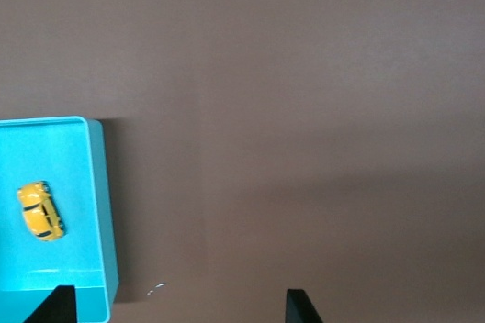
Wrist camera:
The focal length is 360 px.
How wide must the gripper open to fit around the car, in cm? Roughly is fine. 5
Measure the car for me, longest side. Answer in cm. Roughly is fine. 10
